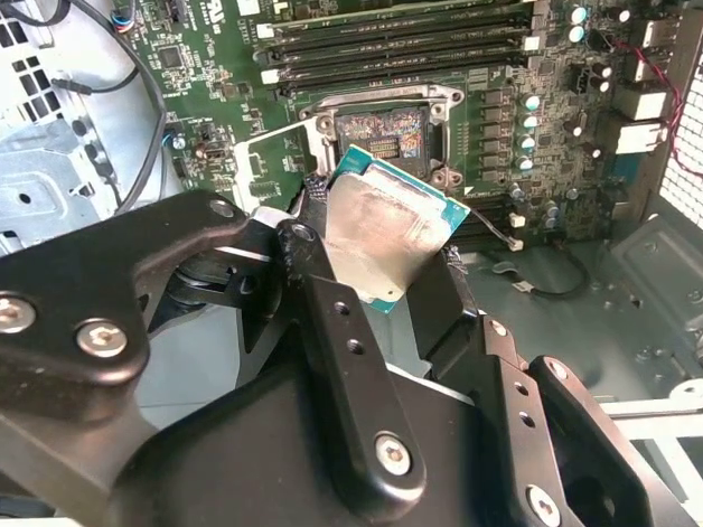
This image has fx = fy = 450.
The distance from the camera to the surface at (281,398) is 70 mm.
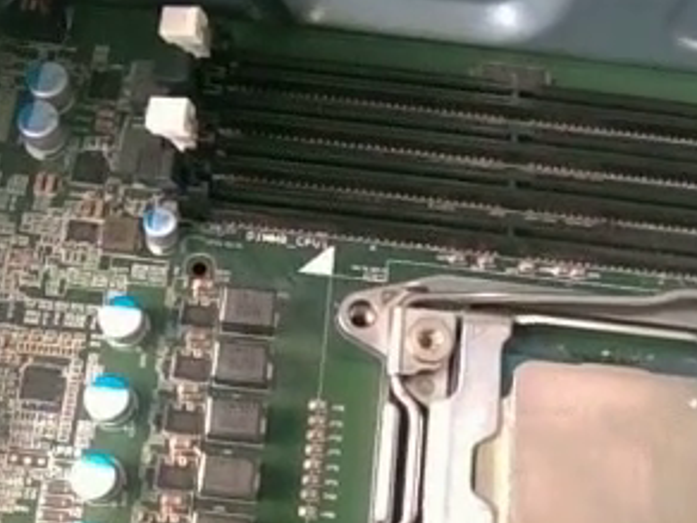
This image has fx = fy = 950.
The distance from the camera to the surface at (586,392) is 175 mm.
